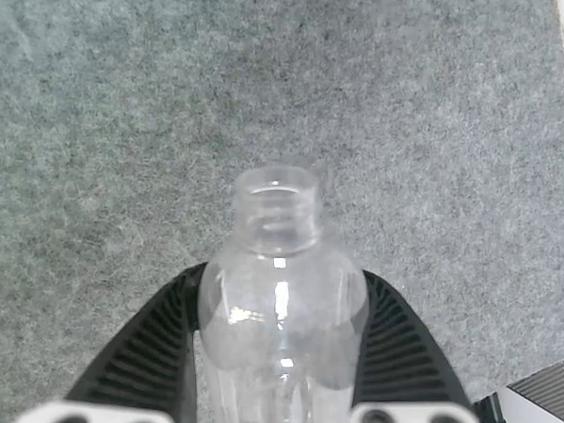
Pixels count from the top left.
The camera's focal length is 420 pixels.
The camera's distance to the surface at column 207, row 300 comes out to 11.9 centimetres.
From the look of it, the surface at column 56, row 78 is 20.8 centimetres from the camera.
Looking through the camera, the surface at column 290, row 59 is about 23.9 centimetres away.
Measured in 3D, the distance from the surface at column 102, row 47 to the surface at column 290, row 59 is 9.7 centimetres.
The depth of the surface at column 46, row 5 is 20.4 centimetres.
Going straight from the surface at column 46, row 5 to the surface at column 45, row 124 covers 5.6 centimetres.
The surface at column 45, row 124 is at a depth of 20.9 centimetres.
